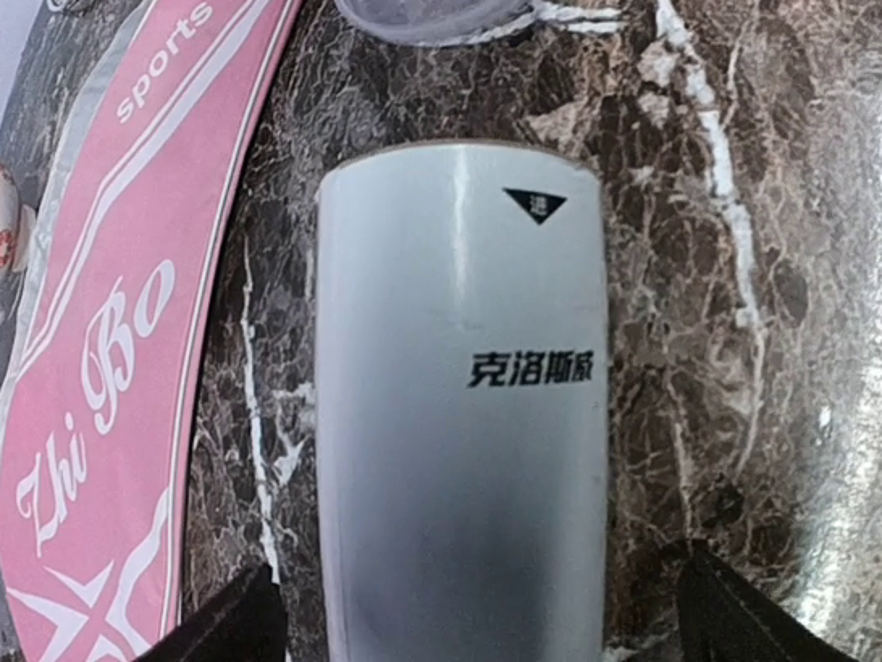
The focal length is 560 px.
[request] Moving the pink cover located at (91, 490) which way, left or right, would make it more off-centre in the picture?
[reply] left
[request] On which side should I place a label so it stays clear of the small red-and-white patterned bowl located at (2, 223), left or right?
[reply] right
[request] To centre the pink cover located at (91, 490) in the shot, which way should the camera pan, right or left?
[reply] left
